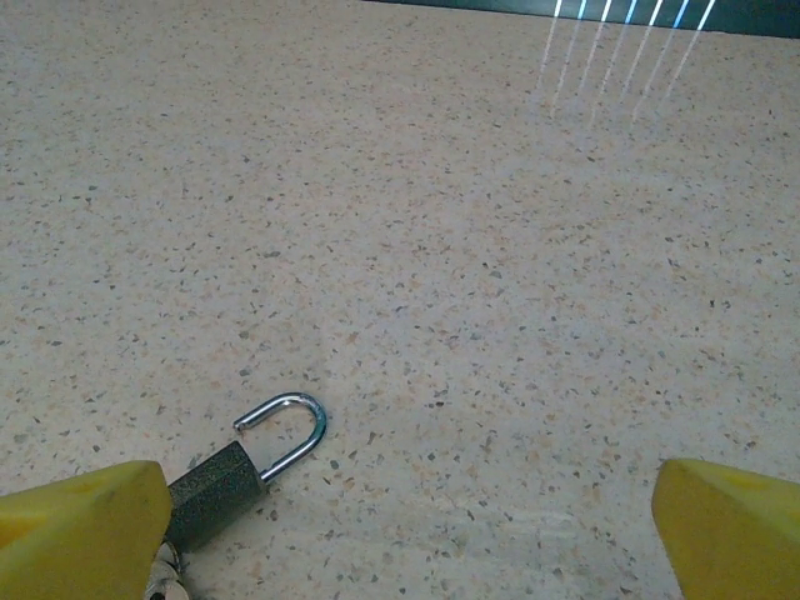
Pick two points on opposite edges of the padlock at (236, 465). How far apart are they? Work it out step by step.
Actual size ≈ 1.9 cm
Endpoints: (222, 450), (263, 494)
Size in the image = √((263 − 222)² + (494 − 450)²) = 60 px
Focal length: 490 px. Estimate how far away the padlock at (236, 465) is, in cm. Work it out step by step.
Depth = focal length × actual size ÷ size in the image = 490 × 1.9 ÷ 60 = 15.5 cm
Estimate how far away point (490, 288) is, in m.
0.214
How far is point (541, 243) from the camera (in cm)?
23.1
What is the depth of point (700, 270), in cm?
22.3
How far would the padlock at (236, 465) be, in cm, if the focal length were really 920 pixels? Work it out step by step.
Depth = focal length × actual size ÷ size in the image = 920 × 1.9 ÷ 60 = 29.1 cm
